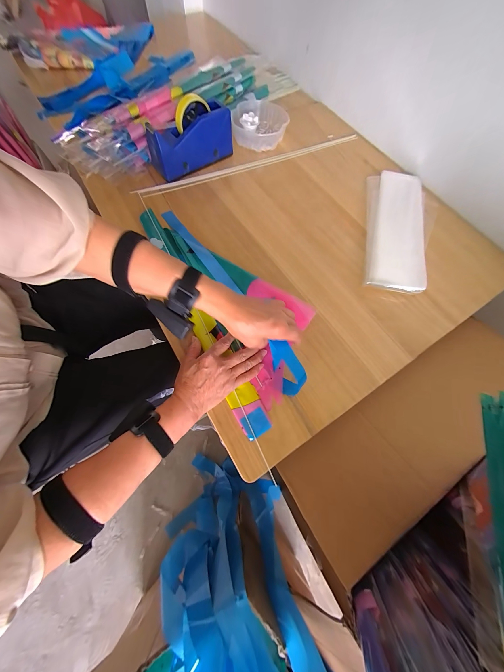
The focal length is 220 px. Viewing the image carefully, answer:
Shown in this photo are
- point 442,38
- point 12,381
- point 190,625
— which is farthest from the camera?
point 442,38

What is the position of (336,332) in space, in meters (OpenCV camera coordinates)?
(0.164, -0.006, 0.424)

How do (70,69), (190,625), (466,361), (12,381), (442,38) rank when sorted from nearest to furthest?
(12,381) < (190,625) < (466,361) < (442,38) < (70,69)

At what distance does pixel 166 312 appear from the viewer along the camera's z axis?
0.314 metres

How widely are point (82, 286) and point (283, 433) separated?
45.6 centimetres

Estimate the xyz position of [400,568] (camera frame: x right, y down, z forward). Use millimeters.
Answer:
(203, 317, 298)

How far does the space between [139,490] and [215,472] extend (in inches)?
10.63

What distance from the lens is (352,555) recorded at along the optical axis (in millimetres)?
314

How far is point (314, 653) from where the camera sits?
0.322 metres

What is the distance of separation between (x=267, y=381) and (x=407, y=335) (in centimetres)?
29.3

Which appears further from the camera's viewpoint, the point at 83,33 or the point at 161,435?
the point at 83,33

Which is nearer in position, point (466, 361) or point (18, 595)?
point (18, 595)

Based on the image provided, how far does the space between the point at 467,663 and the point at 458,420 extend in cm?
32.4

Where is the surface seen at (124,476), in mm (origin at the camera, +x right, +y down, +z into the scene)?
(-149, 165, 255)

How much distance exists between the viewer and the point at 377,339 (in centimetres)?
42.6

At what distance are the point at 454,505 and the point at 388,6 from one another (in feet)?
3.488

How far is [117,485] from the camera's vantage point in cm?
24.8

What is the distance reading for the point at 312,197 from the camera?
0.561 meters

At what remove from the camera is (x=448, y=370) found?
45.3 centimetres

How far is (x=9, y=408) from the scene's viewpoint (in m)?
0.215

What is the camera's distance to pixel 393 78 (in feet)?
2.495

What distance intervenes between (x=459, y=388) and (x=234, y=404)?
45.3cm
